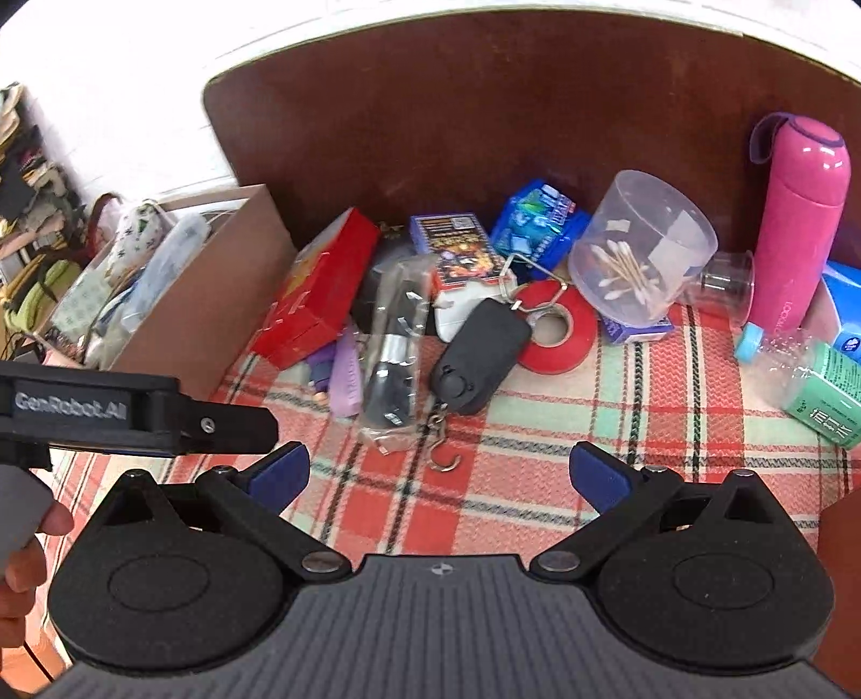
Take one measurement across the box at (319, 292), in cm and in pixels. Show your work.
True span: about 16.5 cm
Edge pixels: (281, 369), (359, 212)
Span in pixels = sqrt((359 - 281)^2 + (369 - 212)^2) = 175 px
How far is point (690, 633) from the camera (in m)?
0.04
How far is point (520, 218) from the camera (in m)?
0.29
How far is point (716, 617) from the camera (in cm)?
3.6
